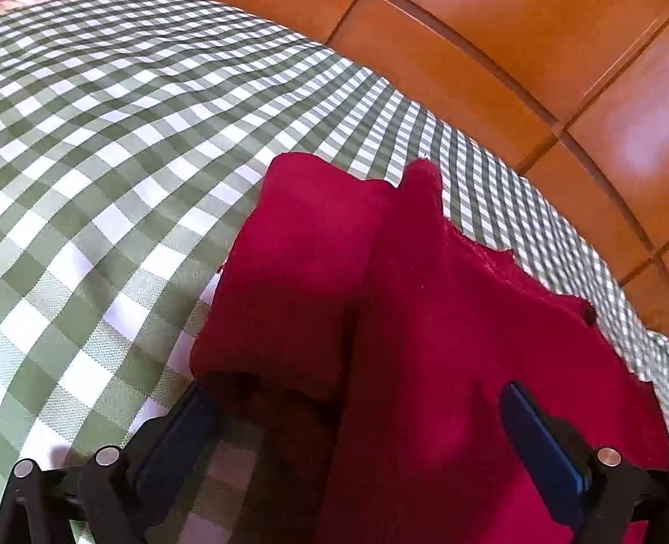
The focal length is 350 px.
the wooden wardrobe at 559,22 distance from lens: 36 cm
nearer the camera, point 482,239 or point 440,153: Point 482,239
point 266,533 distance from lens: 9 cm
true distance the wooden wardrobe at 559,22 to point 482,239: 42 cm
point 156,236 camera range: 14 cm
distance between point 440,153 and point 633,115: 41 cm
